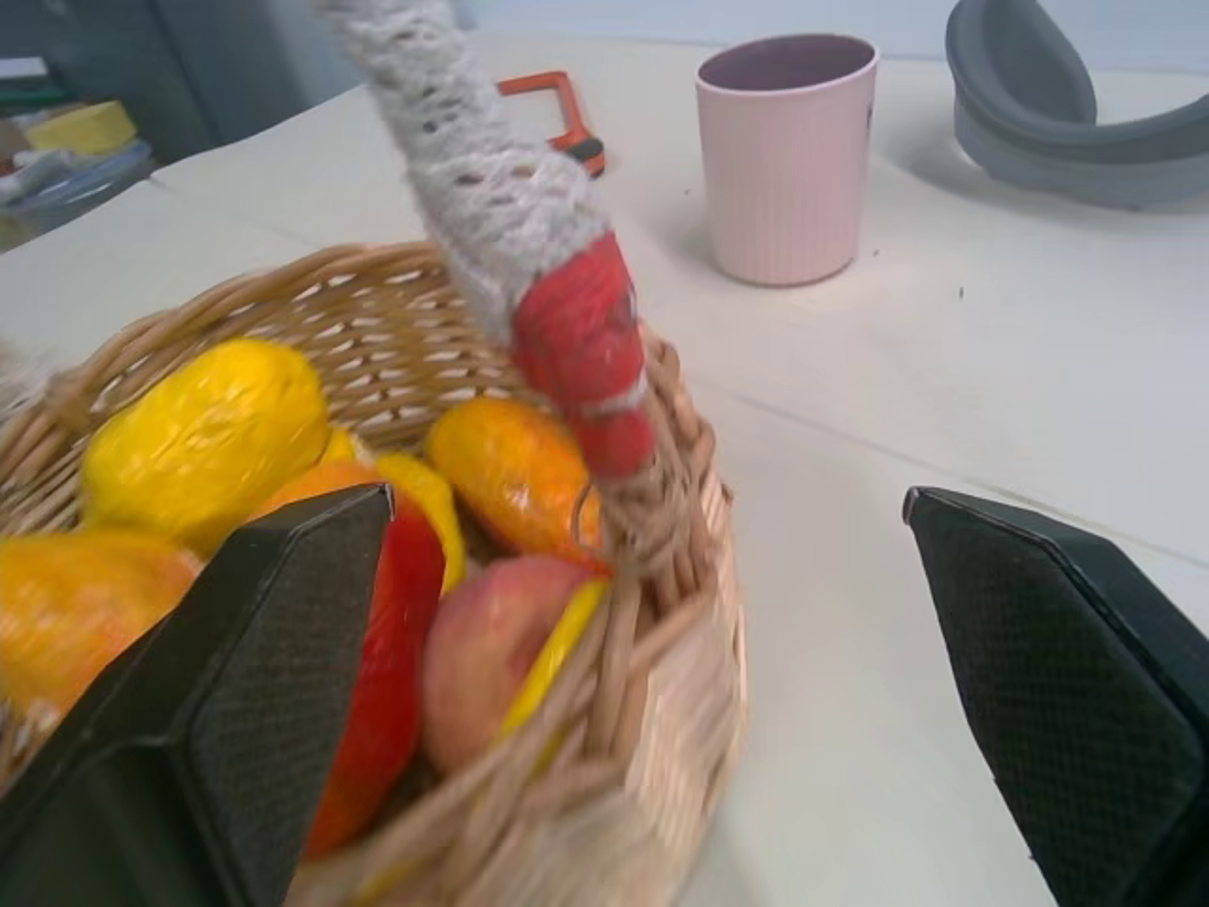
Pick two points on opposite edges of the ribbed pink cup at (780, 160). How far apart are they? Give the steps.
Real size ≈ 7.1 cm
Edge pixels: (703, 160), (866, 160)
Size in the image = 866 − 703 = 163 px
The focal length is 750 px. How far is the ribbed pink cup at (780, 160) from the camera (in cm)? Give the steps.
Depth = focal length × real size ÷ size in the image = 750 × 7.1 ÷ 163 = 32.7 cm
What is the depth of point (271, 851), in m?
0.065
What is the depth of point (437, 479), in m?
0.241
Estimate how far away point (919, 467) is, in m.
0.264
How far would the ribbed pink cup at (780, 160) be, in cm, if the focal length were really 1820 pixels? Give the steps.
Depth = focal length × real size ÷ size in the image = 1820 × 7.1 ÷ 163 = 79.3 cm
